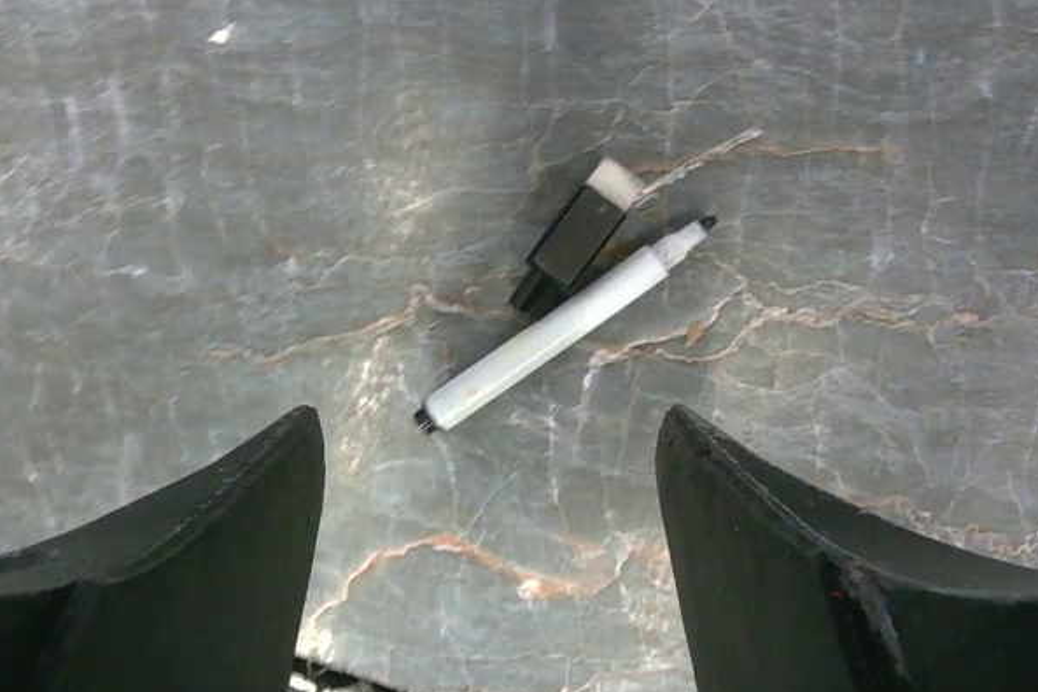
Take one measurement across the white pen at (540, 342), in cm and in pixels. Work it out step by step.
Real size ≈ 8.6 cm
Opposite edges: (421, 425), (715, 222)
Size in the image = √((715 - 421)² + (425 - 222)²) = 357 px
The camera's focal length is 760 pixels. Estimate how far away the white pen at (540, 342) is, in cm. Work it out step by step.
Distance = focal length × real size / size in the image = 760 × 8.6 / 357 = 18.3 cm
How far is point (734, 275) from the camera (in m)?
0.180
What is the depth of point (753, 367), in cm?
18.3
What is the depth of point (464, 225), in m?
0.186
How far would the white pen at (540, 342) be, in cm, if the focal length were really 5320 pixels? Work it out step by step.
Distance = focal length × real size / size in the image = 5320 × 8.6 / 357 = 128.2 cm
